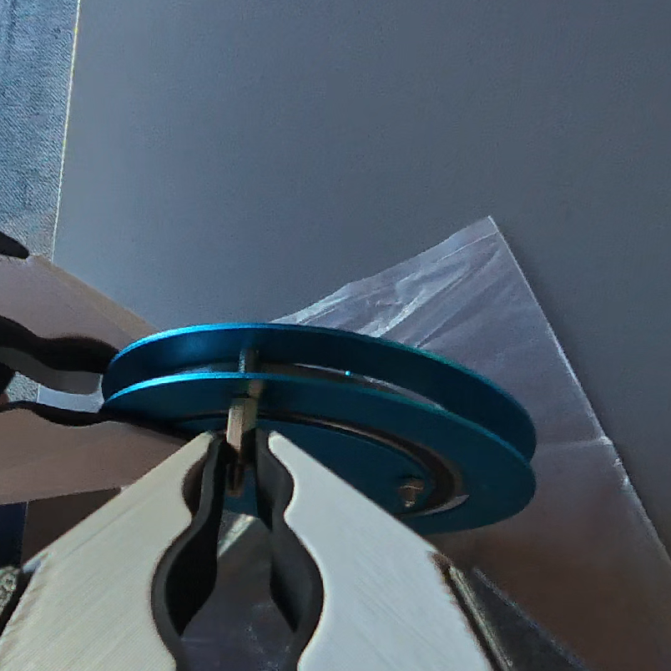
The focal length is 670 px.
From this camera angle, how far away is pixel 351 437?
15.9 cm

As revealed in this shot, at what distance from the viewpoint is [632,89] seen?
31.0 centimetres

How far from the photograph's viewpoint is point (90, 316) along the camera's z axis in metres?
0.17

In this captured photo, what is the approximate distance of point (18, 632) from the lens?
72 mm

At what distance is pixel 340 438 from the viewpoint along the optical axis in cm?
15.9
